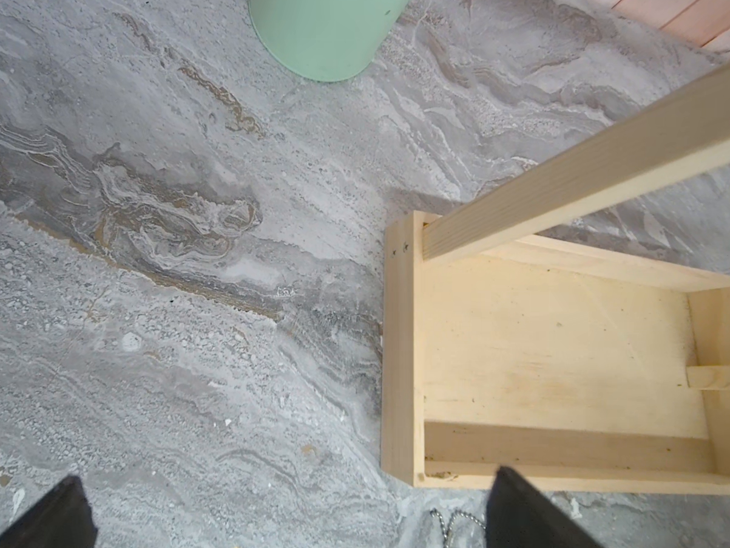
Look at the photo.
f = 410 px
Pixel <141, 370> and pixel <153, 48>: which one is nearer to the camera? Answer: Pixel <141, 370>
Tell me the distance between the camera and pixel <5, 425>. Give it in millimetres. Answer: 177 mm
Give me the depth of pixel <537, 31>. Give it in millimetres. Answer: 404 mm
Quick one: depth of pixel <230, 120> (millimetres)? Answer: 259 mm
Say the depth of pixel <152, 216>. Give it in millimetres. Answer: 225 mm
Please determine how far apart pixel <230, 120> and pixel <5, 425> are. Give it in millimetres. Answer: 208 mm
What's the depth to pixel <483, 84> (millimetres)? Answer: 364 mm
What's the 3D distance pixel <153, 48> to pixel <141, 370> (millimetres)? Answer: 194 mm
